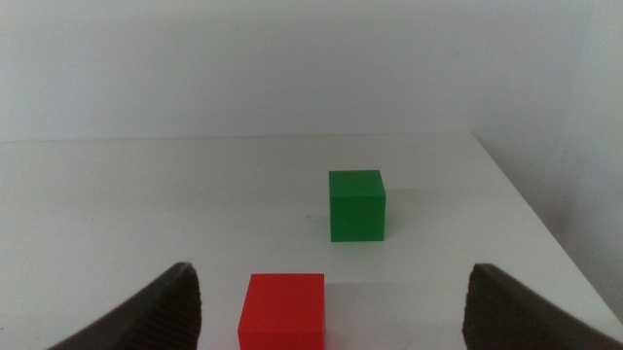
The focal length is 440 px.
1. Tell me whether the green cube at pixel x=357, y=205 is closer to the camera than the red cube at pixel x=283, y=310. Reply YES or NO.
NO.
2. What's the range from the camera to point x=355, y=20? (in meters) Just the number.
0.589
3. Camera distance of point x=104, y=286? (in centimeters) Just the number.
37.5
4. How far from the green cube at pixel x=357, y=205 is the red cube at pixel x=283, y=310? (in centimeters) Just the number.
15.2
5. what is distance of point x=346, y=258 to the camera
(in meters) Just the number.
0.395
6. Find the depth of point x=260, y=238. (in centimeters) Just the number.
42.9
